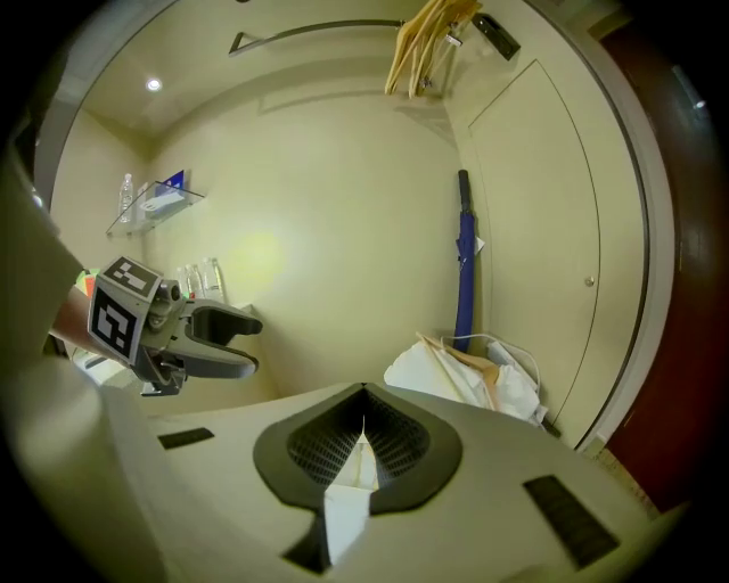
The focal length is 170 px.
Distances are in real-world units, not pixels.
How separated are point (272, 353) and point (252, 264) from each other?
367mm

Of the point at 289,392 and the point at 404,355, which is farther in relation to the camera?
the point at 289,392

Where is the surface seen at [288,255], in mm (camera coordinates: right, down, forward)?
(-282, -138, 582)

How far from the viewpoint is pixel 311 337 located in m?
0.64

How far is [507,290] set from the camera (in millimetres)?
466

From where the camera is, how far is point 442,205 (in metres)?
0.57

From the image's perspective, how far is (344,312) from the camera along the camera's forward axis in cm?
63.0

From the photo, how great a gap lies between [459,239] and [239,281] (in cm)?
84.7

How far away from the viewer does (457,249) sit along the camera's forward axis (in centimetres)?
60.5

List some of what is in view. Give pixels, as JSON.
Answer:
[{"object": "rail", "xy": [320, 26]}]

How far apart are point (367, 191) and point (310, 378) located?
2.519ft

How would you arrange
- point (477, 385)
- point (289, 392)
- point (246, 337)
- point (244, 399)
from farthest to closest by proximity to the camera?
point (289, 392) > point (246, 337) > point (244, 399) > point (477, 385)

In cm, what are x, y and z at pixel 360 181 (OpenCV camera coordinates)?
(-2.5, -39.6, 54.7)

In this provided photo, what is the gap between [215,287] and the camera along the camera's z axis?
569mm

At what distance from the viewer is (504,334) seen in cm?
49.5

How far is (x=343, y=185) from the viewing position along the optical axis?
0.55 meters

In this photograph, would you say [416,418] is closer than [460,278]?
Yes

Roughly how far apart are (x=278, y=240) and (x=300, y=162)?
0.30m
